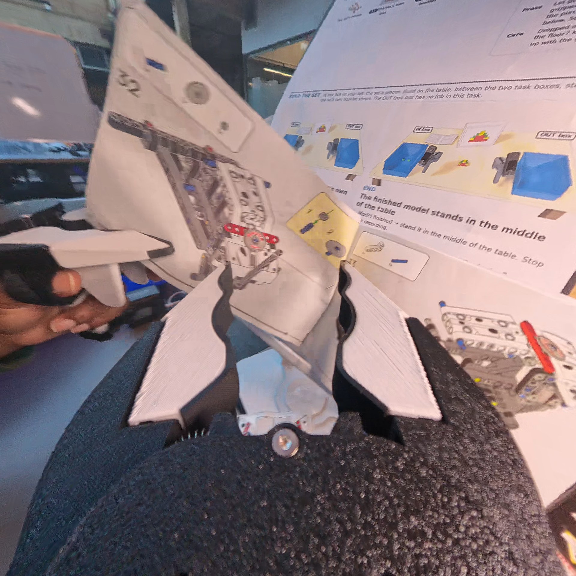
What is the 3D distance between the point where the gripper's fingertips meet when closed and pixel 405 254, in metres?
0.084

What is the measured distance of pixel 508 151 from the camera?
14.7 centimetres

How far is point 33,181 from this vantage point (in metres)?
2.274

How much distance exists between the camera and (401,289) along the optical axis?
17.1 cm

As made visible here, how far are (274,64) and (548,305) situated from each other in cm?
652.3

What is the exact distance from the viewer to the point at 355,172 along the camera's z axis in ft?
0.684

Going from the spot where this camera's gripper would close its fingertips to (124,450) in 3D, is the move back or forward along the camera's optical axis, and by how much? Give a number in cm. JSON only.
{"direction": "back", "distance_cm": 9.9}

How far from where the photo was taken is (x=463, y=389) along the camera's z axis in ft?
0.220

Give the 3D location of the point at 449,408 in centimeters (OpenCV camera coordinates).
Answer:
(4.2, 3.1, 6.2)

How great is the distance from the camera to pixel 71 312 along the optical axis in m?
0.195

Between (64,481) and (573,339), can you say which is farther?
(573,339)

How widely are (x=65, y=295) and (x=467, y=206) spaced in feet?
0.895

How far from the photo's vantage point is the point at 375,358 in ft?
0.249

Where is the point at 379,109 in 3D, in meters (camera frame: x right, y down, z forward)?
(0.076, -0.148, 0.200)

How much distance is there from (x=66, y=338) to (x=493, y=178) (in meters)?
0.641

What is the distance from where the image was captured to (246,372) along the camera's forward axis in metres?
0.399

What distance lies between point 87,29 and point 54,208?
6820 mm

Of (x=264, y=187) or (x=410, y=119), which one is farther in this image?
(x=410, y=119)

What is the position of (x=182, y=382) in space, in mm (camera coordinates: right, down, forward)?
(-30, 27, 68)

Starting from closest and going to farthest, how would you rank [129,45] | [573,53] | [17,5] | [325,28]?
[129,45] → [573,53] → [325,28] → [17,5]

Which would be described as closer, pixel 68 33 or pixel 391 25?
pixel 391 25

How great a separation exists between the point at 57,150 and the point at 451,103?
3515 millimetres

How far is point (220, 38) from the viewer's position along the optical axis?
15.772 ft

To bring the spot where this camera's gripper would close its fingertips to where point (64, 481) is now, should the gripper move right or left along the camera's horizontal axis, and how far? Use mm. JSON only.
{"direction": "left", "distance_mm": 45}

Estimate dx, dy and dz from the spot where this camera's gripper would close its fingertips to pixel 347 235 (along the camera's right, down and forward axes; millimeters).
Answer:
(47, -27, 38)

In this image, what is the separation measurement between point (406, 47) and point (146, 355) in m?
0.286

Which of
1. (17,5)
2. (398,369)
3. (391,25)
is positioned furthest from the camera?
(17,5)
